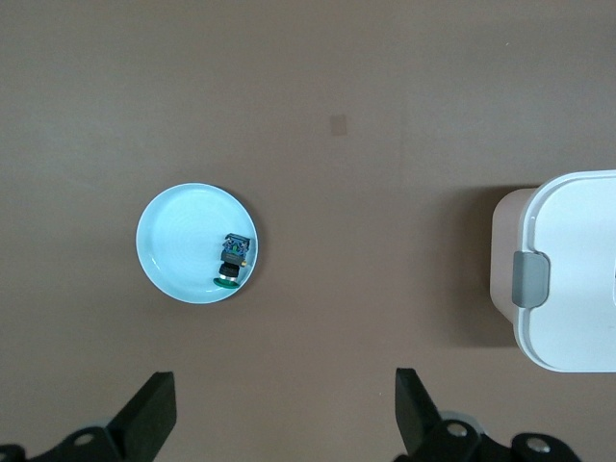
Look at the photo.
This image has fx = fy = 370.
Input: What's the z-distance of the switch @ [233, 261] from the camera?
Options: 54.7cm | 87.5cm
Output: 54.7cm
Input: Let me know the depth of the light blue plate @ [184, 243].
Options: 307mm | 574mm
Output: 574mm
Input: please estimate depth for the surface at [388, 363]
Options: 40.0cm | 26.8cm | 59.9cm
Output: 59.9cm
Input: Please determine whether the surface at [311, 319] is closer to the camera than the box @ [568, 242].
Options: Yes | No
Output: No
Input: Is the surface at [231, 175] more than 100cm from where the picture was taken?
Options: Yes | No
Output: No
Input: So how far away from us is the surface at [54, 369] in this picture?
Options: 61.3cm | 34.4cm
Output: 61.3cm
